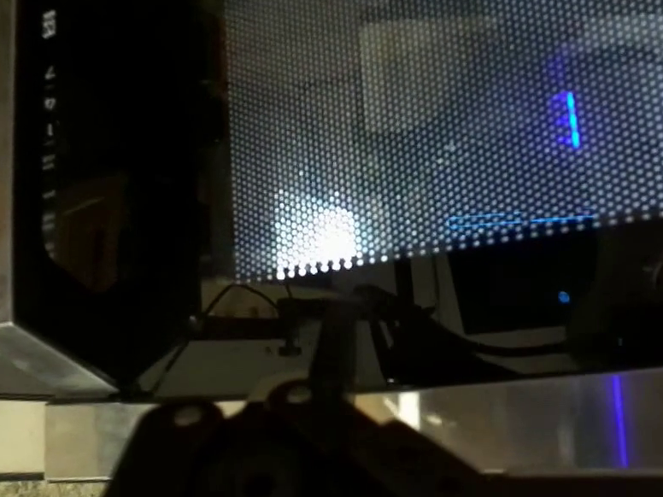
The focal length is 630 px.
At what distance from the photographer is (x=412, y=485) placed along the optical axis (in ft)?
0.271

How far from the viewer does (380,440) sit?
9.3cm

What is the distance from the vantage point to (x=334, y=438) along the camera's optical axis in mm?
99

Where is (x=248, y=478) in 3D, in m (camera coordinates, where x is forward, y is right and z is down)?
(0.113, -0.015, 0.041)

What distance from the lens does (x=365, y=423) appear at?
0.326 feet

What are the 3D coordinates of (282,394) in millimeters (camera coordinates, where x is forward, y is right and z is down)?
(116, -9, 27)

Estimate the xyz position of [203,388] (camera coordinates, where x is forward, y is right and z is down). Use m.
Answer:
(0.210, -0.041, 0.046)

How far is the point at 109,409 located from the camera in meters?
0.210

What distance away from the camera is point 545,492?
0.085m

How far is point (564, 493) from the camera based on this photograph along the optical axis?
86mm

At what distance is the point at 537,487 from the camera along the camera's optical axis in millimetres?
86

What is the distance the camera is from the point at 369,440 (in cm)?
9.3
